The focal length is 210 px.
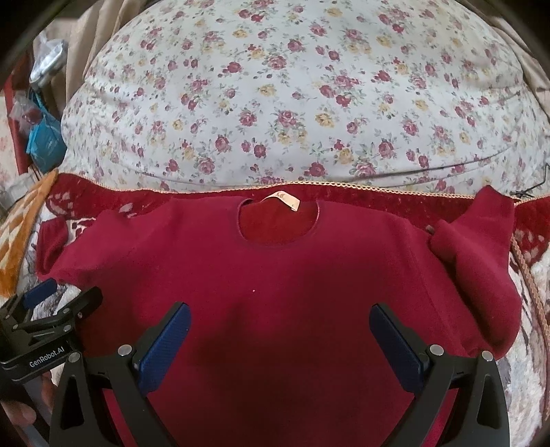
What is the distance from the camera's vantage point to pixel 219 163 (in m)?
0.33

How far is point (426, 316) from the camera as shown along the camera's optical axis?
13.7 cm

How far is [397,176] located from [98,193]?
0.63 metres

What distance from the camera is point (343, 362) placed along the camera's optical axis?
0.13 m

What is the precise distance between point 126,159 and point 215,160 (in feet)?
0.78

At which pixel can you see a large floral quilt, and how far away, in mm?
(291,97), 273 mm

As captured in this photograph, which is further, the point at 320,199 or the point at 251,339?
the point at 320,199

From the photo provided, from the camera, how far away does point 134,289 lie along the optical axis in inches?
6.87

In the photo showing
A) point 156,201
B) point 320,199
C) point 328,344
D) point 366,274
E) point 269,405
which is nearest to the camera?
point 269,405

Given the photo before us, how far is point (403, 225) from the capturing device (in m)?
0.21

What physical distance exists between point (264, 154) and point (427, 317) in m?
0.30

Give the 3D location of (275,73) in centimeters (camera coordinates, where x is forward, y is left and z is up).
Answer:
(26.3, 0.2, 27.6)

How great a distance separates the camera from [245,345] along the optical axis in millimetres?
143

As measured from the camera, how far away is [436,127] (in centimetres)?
23.6

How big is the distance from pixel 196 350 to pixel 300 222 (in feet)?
0.56

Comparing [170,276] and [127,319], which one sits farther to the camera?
[170,276]

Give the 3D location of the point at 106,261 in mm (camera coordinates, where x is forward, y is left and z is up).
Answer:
(192, 204, -21)

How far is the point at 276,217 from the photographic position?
0.24 meters
